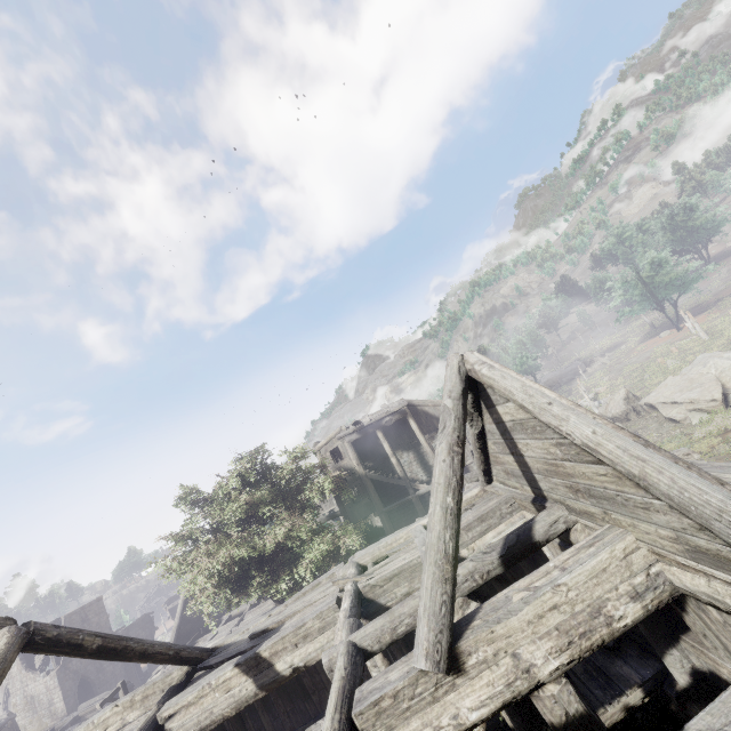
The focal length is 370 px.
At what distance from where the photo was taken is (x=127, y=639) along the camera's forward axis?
792 cm

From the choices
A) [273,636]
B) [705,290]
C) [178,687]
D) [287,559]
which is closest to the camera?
[273,636]

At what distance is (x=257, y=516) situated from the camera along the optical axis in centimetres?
1847

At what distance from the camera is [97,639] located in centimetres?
732

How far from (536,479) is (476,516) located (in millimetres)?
2151

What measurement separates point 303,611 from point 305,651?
128cm

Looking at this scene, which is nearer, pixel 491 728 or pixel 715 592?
pixel 715 592

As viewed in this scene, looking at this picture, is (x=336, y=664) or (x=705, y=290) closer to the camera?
(x=336, y=664)

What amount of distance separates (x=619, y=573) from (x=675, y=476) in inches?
76.5

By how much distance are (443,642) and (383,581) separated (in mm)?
4223

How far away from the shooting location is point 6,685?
39.5m

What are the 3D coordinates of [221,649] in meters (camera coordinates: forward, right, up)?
(9.91, -3.92, -7.70)

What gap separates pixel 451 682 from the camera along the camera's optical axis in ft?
14.2

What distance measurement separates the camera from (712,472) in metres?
5.76

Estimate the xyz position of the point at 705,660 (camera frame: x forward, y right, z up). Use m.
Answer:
(5.19, 4.83, -4.19)

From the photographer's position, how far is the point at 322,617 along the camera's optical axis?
806 centimetres

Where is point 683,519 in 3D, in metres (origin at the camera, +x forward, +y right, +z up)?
(3.57, 3.11, -1.50)

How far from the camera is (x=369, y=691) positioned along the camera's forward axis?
4.55 meters

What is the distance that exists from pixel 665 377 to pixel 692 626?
3259 centimetres

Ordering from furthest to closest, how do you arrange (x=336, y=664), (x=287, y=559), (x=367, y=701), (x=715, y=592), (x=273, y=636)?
(x=287, y=559), (x=273, y=636), (x=336, y=664), (x=367, y=701), (x=715, y=592)

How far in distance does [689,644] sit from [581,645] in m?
2.58

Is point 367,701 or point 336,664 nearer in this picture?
point 367,701

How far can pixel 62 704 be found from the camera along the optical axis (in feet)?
109
